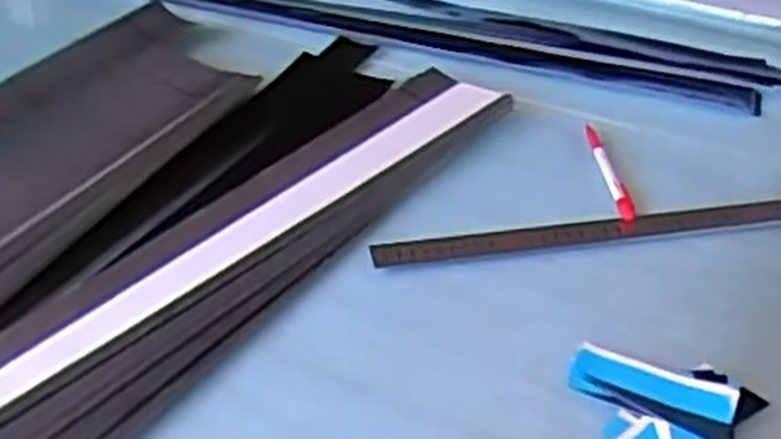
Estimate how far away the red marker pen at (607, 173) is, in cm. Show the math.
Opposite edges: (589, 123), (630, 222)
Physical size across the line of sight ≈ 8.9 cm
Apparent size = √((630 - 589)² + (222 - 123)²) = 107 px
Focal length ≈ 990 px
Distance from the camera = focal length · physical size / apparent size = 990 · 8.9 / 107 = 82.3 cm
